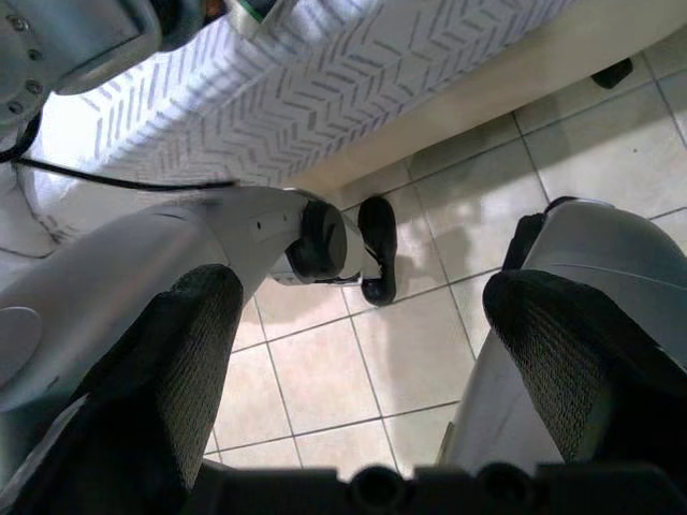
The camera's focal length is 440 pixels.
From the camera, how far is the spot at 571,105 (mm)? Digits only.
614
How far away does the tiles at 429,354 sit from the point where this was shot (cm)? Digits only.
69.6
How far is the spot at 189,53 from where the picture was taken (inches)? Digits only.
12.4
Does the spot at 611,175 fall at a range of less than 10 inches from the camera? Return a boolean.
False
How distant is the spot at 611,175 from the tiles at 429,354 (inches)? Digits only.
14.6
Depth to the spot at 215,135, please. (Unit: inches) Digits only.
15.1
